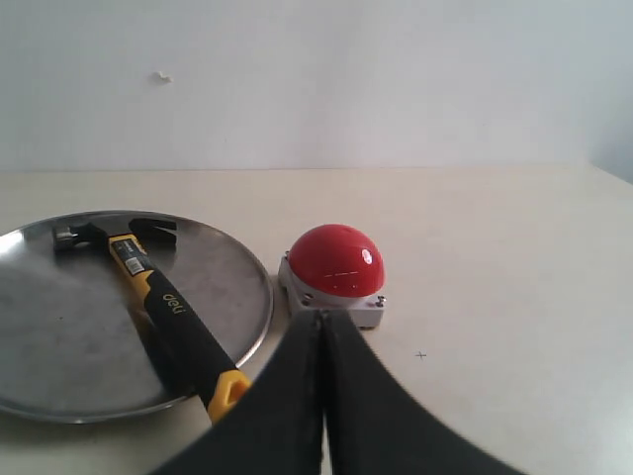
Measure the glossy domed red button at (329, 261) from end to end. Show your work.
True span ≈ 8.7 cm
Edges: (289, 261), (382, 261)
Span in the image = 382 - 289 = 93 px
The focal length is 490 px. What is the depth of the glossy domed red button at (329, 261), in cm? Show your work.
Depth = focal length * true span / span in the image = 490 * 8.7 / 93 = 45.8 cm
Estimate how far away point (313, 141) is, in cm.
73.0
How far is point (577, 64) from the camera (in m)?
0.843
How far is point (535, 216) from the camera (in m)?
0.748
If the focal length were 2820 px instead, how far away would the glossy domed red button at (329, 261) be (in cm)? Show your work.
Depth = focal length * true span / span in the image = 2820 * 8.7 / 93 = 263.8 cm
